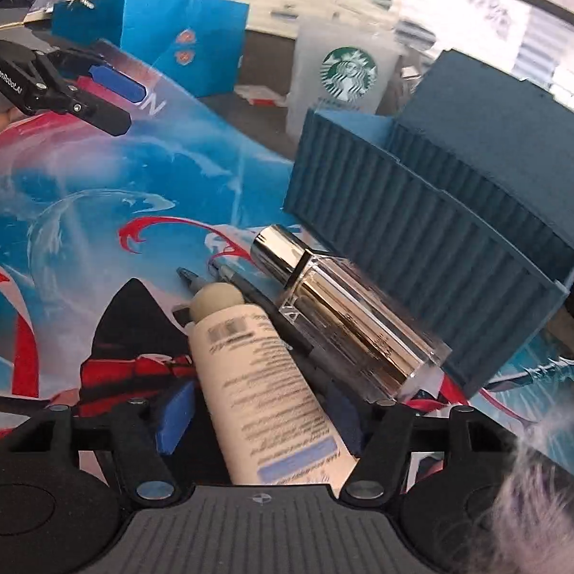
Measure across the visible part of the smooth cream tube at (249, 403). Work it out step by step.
Real span: about 4.5 cm
Opposite edges: (213, 426), (300, 373)
Apparent span = sqrt((300 - 213)^2 + (426 - 373)^2) = 102 px
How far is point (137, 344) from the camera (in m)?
0.185
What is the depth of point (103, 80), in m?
0.263
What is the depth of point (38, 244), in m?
0.225
